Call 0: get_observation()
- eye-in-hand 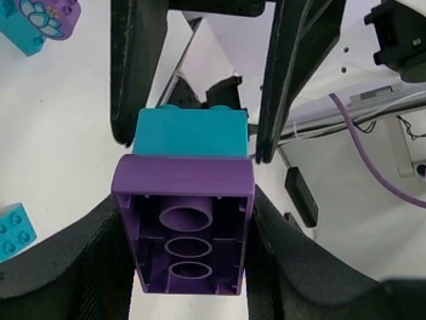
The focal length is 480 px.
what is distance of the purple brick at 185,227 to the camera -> 123 mm
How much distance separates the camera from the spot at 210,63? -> 880 mm
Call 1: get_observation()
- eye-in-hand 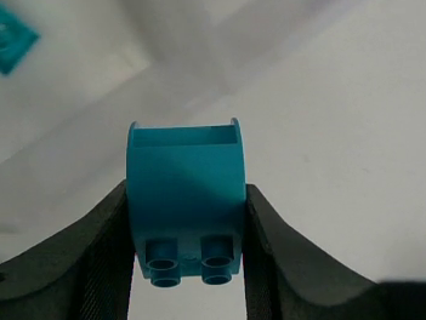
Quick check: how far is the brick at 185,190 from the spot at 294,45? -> 260 mm
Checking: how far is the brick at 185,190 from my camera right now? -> 125 mm
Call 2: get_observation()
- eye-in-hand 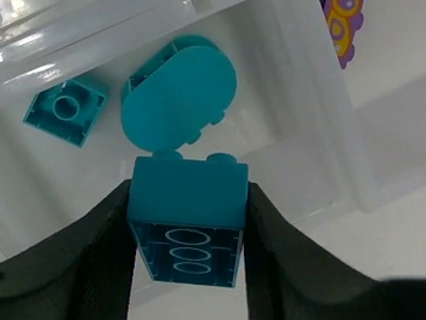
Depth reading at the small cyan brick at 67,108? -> 236 mm
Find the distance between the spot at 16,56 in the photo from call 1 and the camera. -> 268 mm
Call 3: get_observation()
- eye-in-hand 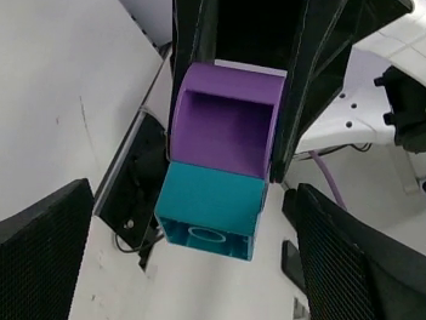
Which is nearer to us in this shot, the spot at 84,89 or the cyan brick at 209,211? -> the cyan brick at 209,211
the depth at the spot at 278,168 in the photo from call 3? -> 163 mm
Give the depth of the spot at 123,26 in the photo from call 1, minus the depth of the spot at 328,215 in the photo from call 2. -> 80 mm
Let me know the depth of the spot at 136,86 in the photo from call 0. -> 149 mm
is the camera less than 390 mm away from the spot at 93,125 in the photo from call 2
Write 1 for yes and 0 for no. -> 1
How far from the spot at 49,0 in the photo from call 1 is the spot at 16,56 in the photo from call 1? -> 40 mm
